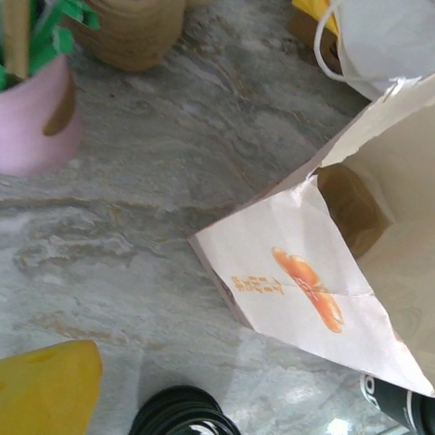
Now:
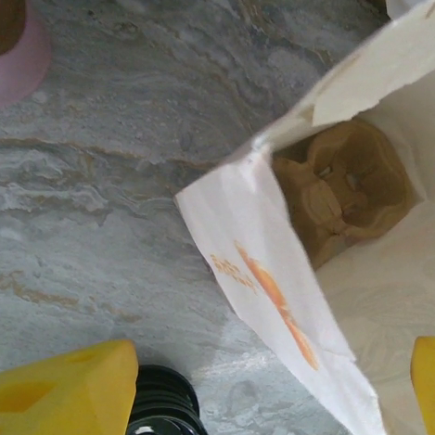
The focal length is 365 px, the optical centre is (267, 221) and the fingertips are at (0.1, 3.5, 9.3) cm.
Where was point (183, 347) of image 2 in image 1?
[205, 369]
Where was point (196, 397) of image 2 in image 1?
[221, 411]
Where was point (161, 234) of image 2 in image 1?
[179, 269]
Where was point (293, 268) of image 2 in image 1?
[330, 244]
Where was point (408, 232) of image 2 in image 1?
[385, 248]
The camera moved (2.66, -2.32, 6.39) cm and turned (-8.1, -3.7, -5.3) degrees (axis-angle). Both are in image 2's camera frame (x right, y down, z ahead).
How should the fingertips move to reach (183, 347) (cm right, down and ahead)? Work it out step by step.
Same point in image 1: (205, 369)
Lens distortion: small
With the camera's turn undone = (205, 369) rotated by (8.1, 3.7, 5.3) degrees = (221, 306)
Parallax in y = 306 - 347 = -41 px
Pixels from centre = 306 - 221 = 85 px
Depth = (focal length × move down - pixels from centre × move ahead) / parallax = (365 × (-2.32) - 85 × 6.39) / (-41) = (-846.8 - 543.15) / (-41) = -1389.95 / (-41) = 33.9 cm
Right of the camera = (x - centre x) × depth / focal length = (183 - 267) × 33.9 / 365 = -7.8 cm
Down from the camera = (y - centre y) × depth / focal length = (347 - 221) × 33.9 / 365 = 11.7 cm
Offset = (right, down, depth) - fingertips = (-7.8, 11.7, 33.9) - (0.1, 3.5, 9.3) = (-7.9, 8.2, 24.6) cm
Between the fingers? no
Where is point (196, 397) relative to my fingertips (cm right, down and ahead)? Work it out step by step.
Same point in image 1: (221, 411)
Lens distortion: small
With the camera's turn undone = (221, 411) rotated by (8.1, 3.7, 5.3) degrees = (233, 345)
Parallax in y = 345 - 397 = -52 px
Pixels from centre = 345 - 221 = 124 px
Depth = (focal length × move down - pixels from centre × move ahead) / parallax = (365 × (-2.32) - 124 × 6.39) / (-52) = (-846.8 - 792.36) / (-52) = -1639.16 / (-52) = 31.5 cm
Right of the camera = (x - centre x) × depth / focal length = (196 - 267) × 31.5 / 365 = -6.1 cm
Down from the camera = (y - centre y) × depth / focal length = (397 - 221) × 31.5 / 365 = 15.2 cm
Offset = (right, down, depth) - fingertips = (-6.1, 15.2, 31.5) - (0.1, 3.5, 9.3) = (-6.2, 11.7, 22.2) cm
Between the fingers? no
